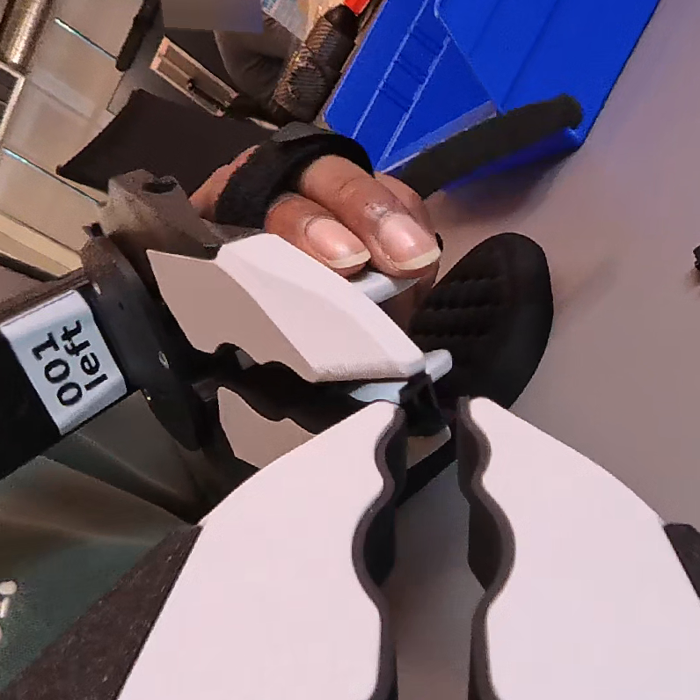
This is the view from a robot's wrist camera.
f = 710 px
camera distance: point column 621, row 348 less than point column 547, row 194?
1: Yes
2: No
1

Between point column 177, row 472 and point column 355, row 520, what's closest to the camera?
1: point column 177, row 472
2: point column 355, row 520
2

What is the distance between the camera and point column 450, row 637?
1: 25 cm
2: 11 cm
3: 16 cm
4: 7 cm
1

